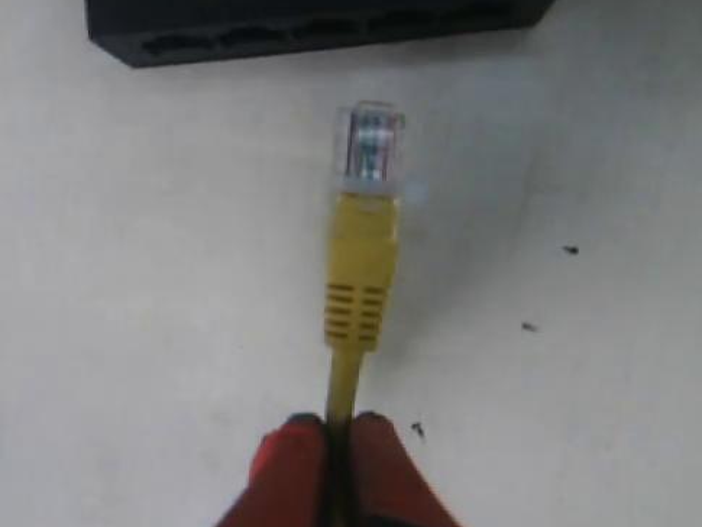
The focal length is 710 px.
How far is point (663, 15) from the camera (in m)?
0.136
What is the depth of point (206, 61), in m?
0.142
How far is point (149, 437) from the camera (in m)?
0.150
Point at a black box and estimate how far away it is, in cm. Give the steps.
Pixel: (157, 12)
Edge pixels: (87, 13), (543, 13)
Apparent span = 543 - 87 = 456 px
Physical span ≈ 8.0 cm
Depth = focal length * physical span / apparent span = 710 * 8.0 / 456 = 12.5 cm
